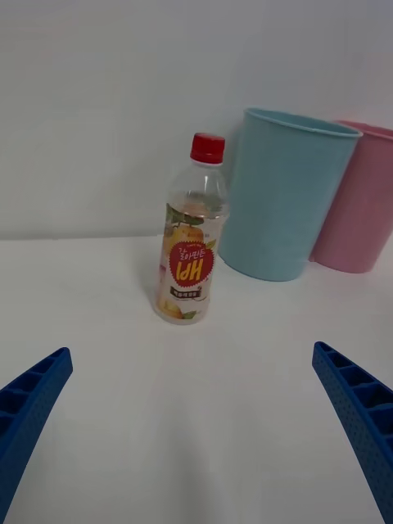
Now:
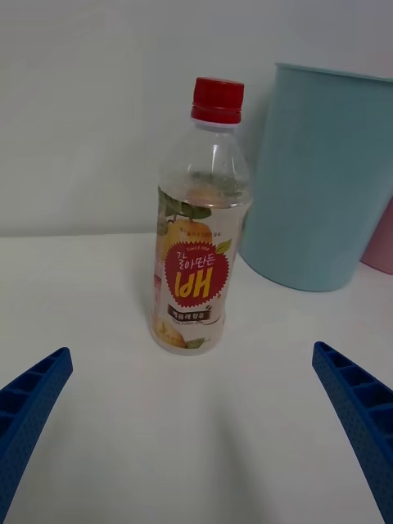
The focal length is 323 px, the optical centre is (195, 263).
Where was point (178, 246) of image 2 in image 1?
[180, 243]
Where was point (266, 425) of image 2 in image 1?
[241, 366]
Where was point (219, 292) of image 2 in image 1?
[207, 276]
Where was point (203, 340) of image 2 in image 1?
[195, 312]
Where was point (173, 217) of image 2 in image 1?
[178, 223]
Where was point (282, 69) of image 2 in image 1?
[248, 115]
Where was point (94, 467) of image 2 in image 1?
[129, 391]
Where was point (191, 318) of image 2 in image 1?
[187, 295]
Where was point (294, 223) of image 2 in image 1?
[259, 228]
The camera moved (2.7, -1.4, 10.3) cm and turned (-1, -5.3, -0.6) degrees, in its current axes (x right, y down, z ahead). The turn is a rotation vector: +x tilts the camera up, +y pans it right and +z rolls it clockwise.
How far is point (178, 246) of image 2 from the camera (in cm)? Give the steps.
Same point in image 1: (180, 243)
Lens distortion: small
Without the rotation = (180, 243) rotated by (1, 5.3, 0.6) degrees = (210, 237)
Shift in x = 210 − 178 = 32 px
Pixels from centre = 210 − 195 = 15 px
Depth = (focal length × move right − pixels from centre × move ahead) ÷ shift = (323 × 2.7 − 15 × 10.3) ÷ 32 = (872.1 − 154.5) ÷ 32 = 717.6 ÷ 32 = 22.4 cm
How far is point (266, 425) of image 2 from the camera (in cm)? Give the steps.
Same point in image 1: (241, 366)
Lens distortion: small
Without the rotation = (241, 366) rotated by (1, 5.3, 0.6) degrees = (271, 362)
Shift in y = 362 − 425 = -63 px
Pixels from centre = 362 − 263 = 99 px
Depth = (focal length × move down − pixels from centre × move ahead) ÷ shift = (323 × (-1.4) − 99 × 10.3) ÷ (-63) = (-452.2 − 1019.7) ÷ (-63) = -1471.9 ÷ (-63) = 23.4 cm
